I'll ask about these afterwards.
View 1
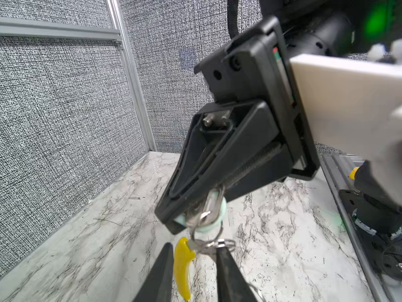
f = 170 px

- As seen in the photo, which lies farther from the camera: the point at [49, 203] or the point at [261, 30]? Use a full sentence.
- Of the point at [49, 203] and the point at [261, 30], the camera is farther from the point at [49, 203].
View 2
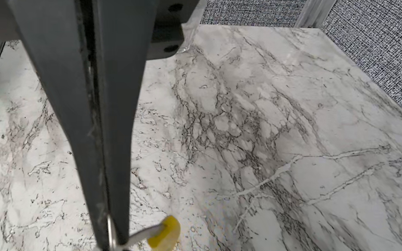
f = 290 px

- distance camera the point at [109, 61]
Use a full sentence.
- The depth at the point at [109, 61] is 82 mm.
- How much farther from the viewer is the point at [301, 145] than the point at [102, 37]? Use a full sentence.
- The distance from the camera to the point at [301, 145] exceeds that to the point at [102, 37] by 407 mm.
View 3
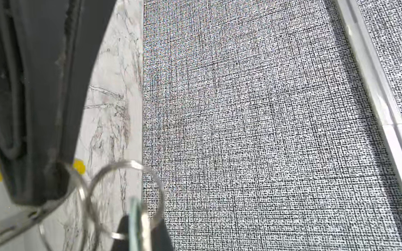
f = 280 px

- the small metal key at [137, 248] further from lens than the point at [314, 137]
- No.
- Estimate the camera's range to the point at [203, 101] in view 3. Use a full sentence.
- From the lens, the point at [203, 101] in view 3 is about 691 mm away.
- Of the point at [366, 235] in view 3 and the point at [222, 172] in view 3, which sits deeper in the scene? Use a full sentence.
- Out of the point at [366, 235] in view 3 and the point at [222, 172] in view 3, the one further from the camera is the point at [222, 172] in view 3.
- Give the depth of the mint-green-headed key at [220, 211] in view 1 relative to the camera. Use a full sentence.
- The range from the camera to the mint-green-headed key at [220, 211] in view 1 is 83 mm.
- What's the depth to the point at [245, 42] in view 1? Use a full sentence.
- From where the picture was taken, the point at [245, 42] in view 1 is about 91 mm away.
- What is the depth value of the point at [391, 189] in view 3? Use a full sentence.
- Measured from the camera, the point at [391, 189] in view 3 is 548 mm away.
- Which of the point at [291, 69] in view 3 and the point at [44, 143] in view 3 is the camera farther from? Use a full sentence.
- Seen from the camera, of the point at [291, 69] in view 3 and the point at [44, 143] in view 3 the further one is the point at [291, 69] in view 3.
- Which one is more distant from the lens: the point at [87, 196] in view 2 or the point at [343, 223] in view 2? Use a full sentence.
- In terms of distance to the camera, between the point at [87, 196] in view 2 and the point at [343, 223] in view 2 the larger belongs to the point at [343, 223] in view 2.
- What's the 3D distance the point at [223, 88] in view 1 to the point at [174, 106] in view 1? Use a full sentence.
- As the crow flies, the point at [223, 88] in view 1 to the point at [174, 106] in view 1 is 668 mm.
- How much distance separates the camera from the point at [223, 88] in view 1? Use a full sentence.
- The point at [223, 88] in view 1 appears at a camera distance of 114 mm.
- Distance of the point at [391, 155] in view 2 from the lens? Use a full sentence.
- The point at [391, 155] in view 2 sits 524 mm from the camera.
